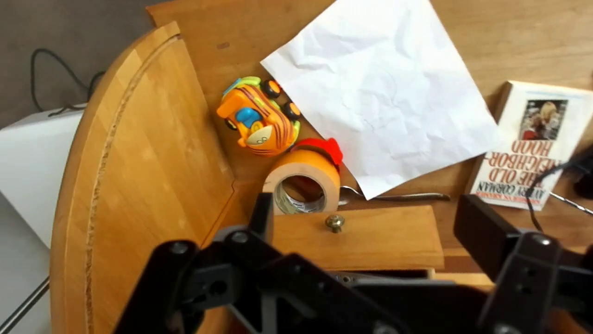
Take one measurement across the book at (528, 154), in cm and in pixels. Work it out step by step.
True size ≈ 18.1 cm
Opposite edges: (509, 207), (553, 86)
Apparent size = sqrt((553 - 509)^2 + (207 - 86)^2) = 129 px
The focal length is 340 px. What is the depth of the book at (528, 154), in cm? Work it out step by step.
Depth = focal length * true size / apparent size = 340 * 18.1 / 129 = 47.7 cm
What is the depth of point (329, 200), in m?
0.52
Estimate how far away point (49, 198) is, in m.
1.03
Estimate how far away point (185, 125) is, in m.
0.48
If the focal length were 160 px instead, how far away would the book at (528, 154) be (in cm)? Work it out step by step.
Depth = focal length * true size / apparent size = 160 * 18.1 / 129 = 22.4 cm
